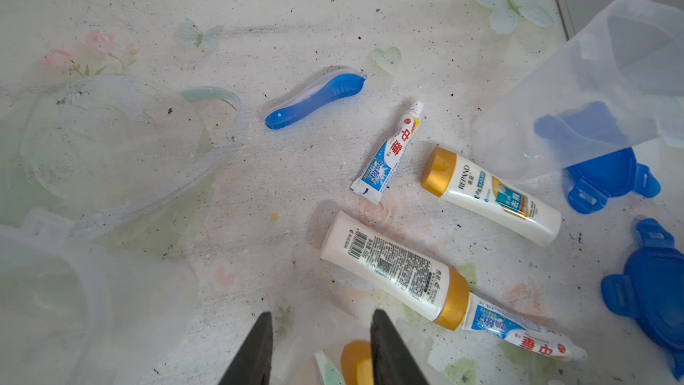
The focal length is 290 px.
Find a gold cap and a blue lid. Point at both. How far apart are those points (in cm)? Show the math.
Gold cap: pixel (439, 170), depth ≈ 25.3 cm
Blue lid: pixel (663, 293), depth ≈ 25.6 cm
Gap in the image plane ≈ 22.3 cm
Depth gap = 25.6 - 25.3 = 0.3 cm
Distance = √(gap in the image plane² + depth gap²) = √(22.3² + 0.3²) = 22.3 cm
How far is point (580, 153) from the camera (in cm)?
20.9
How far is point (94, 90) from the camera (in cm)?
26.3
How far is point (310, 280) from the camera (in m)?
0.234
